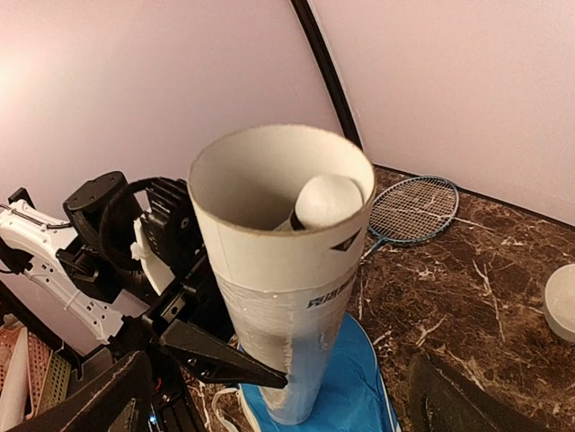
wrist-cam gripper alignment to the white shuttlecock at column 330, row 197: Right by 1.7 centimetres; up by 4.8 centimetres.
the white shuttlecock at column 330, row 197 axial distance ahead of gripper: 3.6 centimetres.
